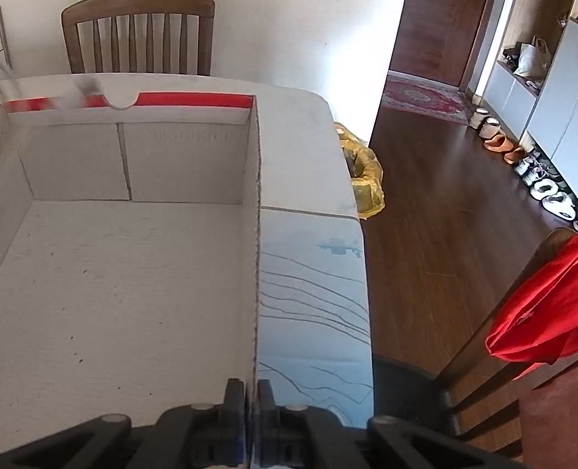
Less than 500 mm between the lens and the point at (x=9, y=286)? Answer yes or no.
yes
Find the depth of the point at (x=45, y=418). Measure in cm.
17.6
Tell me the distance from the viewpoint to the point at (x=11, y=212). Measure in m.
0.256
